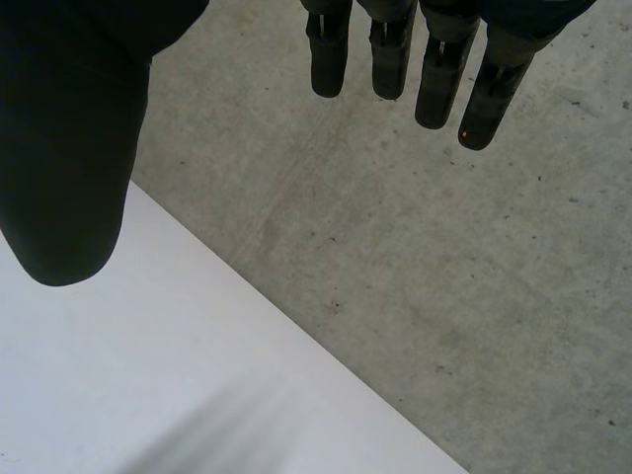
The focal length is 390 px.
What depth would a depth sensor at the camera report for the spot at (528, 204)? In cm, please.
60.6 centimeters.
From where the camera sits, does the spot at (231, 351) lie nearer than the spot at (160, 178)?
Yes.
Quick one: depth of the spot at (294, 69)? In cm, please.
71.6 centimeters.
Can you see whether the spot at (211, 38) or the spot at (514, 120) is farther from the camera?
The spot at (211, 38).
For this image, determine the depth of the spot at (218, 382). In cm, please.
44.4 centimeters.
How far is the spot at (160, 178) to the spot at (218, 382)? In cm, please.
50.9 centimeters.
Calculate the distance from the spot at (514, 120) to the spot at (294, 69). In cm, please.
38.9 centimeters.
